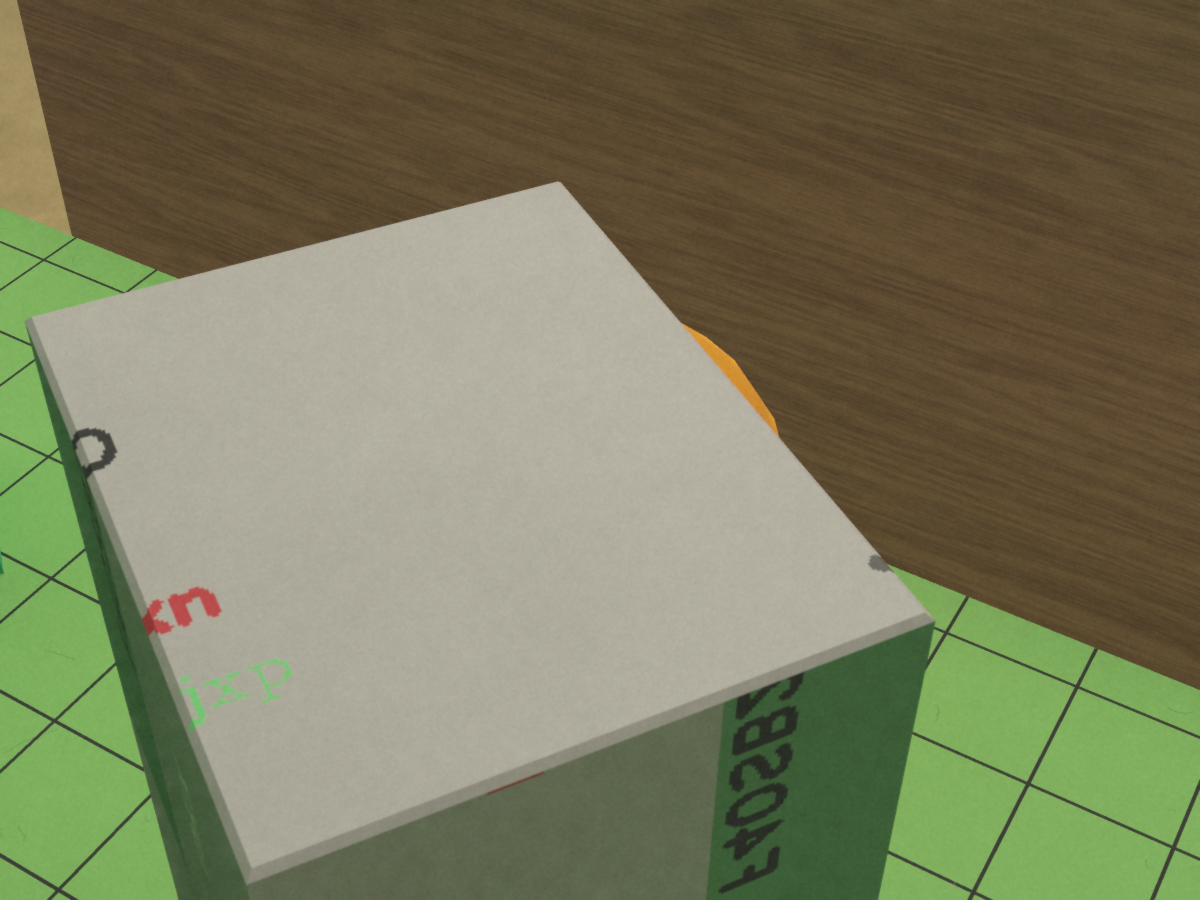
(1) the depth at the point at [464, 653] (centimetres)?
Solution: 15.9
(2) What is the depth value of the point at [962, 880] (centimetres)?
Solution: 30.4
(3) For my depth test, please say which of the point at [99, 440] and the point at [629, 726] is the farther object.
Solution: point at [99, 440]
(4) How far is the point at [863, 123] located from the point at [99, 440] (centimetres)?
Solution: 31.7
